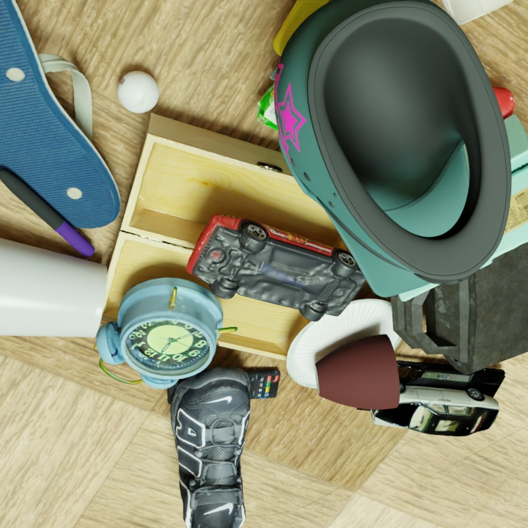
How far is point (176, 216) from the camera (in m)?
0.709
